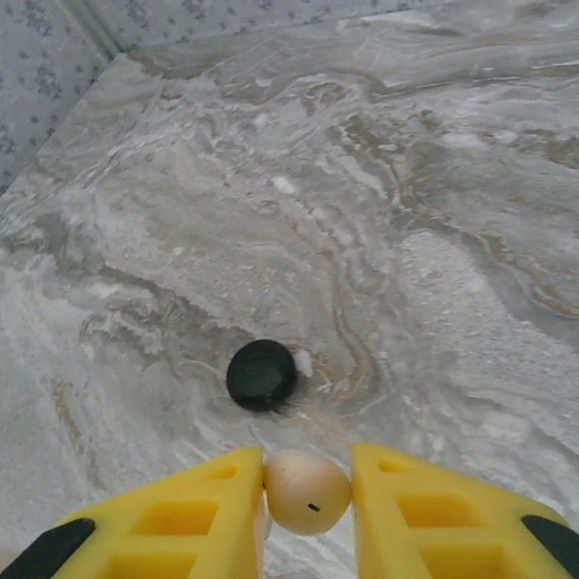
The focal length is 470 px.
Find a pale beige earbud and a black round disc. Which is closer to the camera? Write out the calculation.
Pale beige earbud: at (308, 489), depth ~ 8.5 cm
Black round disc: at (262, 368), depth ~ 31.0 cm
Depths: 8.5 < 31.0
Answer: pale beige earbud
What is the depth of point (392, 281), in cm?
33.2
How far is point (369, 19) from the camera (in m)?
0.523
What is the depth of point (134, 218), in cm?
48.6
